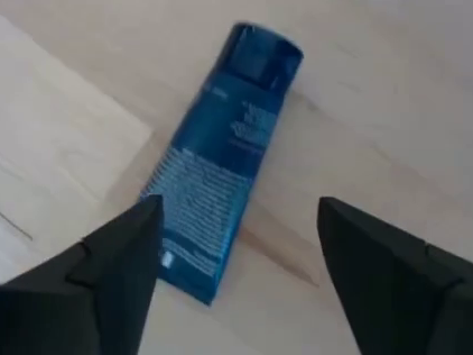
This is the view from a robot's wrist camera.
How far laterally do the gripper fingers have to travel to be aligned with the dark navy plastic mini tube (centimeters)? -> 1.1 cm left
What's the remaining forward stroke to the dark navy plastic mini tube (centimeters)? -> 2.6 cm
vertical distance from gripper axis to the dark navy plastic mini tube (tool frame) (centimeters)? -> 0.3 cm up
